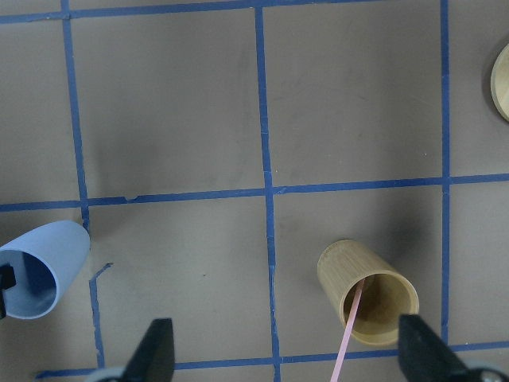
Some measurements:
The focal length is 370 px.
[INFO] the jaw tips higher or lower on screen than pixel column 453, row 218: lower
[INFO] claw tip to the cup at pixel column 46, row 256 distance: 30.6 centimetres
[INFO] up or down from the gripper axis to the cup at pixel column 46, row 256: down
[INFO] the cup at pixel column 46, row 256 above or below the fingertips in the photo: above
